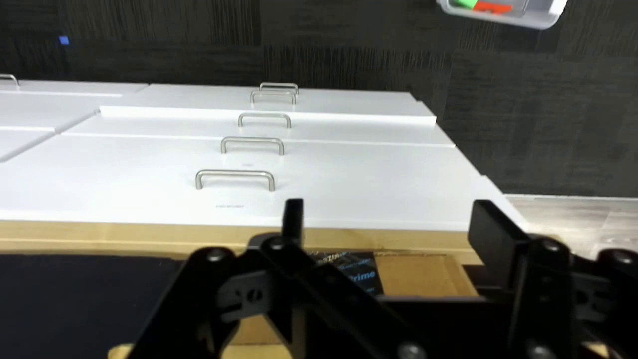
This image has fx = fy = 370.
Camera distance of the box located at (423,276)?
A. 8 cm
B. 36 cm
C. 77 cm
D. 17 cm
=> B
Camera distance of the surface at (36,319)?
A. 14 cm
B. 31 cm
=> B
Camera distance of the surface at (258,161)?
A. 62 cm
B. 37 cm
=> A
